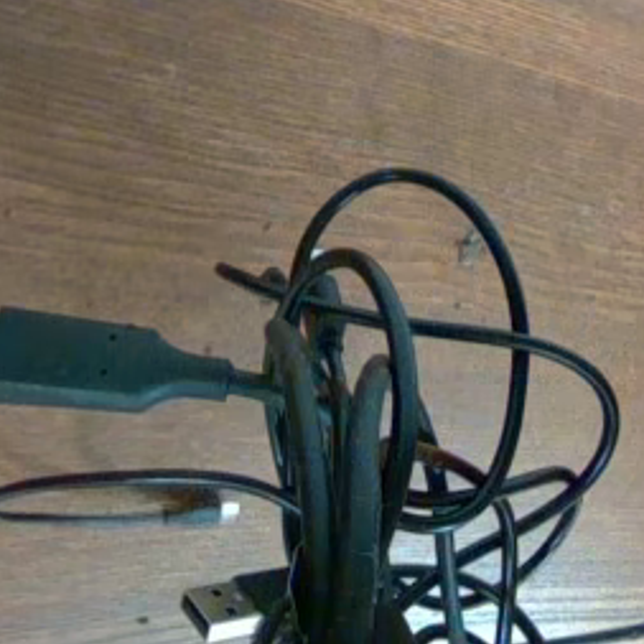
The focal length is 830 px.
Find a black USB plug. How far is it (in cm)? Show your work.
Location: (36, 357)
Endpoints: (79, 406), (85, 319)
Size in the image = sqrt((85 - 79)^2 + (406 - 319)^2) = 87 px
Actual size: about 1.9 cm
Distance from the camera = focal length * actual size / size in the image = 830 * 1.9 / 87 = 18.1 cm
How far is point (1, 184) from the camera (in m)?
0.27
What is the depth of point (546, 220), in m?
0.38
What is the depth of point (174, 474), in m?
0.30
